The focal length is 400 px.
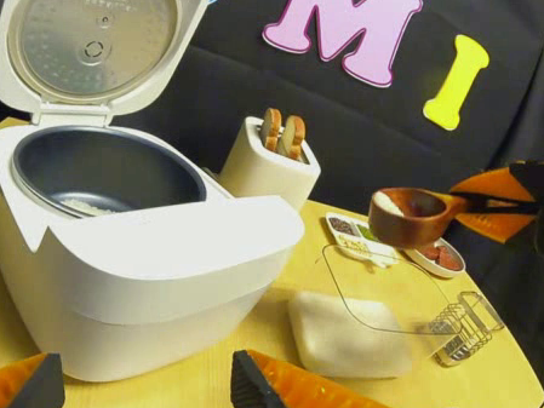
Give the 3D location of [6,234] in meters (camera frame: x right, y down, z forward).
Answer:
(-0.219, 0.032, 0.269)

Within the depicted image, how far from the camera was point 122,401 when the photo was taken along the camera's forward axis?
29.2cm

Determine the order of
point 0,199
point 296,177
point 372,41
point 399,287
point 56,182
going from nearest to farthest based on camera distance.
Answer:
1. point 0,199
2. point 56,182
3. point 296,177
4. point 399,287
5. point 372,41

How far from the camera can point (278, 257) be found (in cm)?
30.6

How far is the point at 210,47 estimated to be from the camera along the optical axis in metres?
0.73

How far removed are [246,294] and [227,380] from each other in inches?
5.60

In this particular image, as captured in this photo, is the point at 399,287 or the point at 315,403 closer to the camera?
the point at 315,403

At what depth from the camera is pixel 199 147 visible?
82.6 centimetres

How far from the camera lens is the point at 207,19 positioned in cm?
69.7

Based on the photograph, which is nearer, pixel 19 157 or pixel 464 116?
pixel 19 157

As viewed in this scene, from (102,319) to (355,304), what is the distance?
432mm

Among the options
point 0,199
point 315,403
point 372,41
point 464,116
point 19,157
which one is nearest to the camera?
point 315,403

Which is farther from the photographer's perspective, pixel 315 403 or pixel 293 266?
pixel 293 266

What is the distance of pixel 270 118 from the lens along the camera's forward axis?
61.6cm

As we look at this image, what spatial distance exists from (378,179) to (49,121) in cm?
83.0

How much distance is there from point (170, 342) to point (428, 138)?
93.6 centimetres

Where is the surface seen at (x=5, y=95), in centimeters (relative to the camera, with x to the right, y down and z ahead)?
(-27.2, -13.3, 32.0)

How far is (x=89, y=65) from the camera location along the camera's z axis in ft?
1.25

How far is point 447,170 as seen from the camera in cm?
107.7

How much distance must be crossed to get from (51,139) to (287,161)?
1.107 feet

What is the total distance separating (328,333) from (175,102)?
0.58 metres

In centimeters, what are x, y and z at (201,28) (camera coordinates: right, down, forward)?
(-12.0, -40.2, 70.2)

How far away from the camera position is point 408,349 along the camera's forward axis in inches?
20.74
